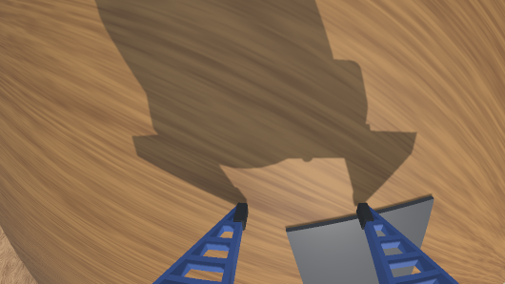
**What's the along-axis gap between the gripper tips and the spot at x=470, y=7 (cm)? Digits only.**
0.6

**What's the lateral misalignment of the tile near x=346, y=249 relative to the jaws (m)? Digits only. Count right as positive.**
+0.031

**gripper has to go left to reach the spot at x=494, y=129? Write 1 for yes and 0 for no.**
0

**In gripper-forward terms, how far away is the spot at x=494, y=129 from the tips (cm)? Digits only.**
0.6

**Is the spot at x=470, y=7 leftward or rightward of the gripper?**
right

